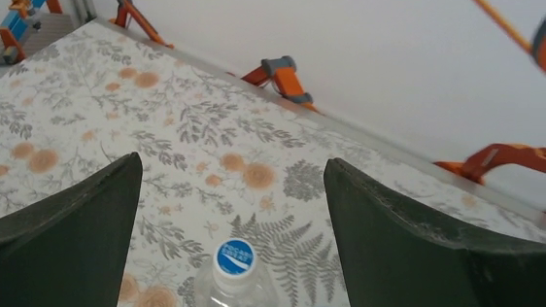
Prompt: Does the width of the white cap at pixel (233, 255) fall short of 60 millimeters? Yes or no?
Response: Yes.

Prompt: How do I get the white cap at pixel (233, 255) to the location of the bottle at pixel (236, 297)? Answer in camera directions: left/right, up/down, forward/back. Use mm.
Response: 2 right, then 33 down, then 10 forward

